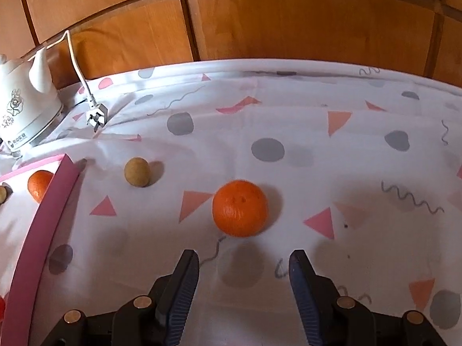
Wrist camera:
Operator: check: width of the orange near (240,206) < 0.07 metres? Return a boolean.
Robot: True
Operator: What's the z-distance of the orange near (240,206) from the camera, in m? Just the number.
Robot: 0.153
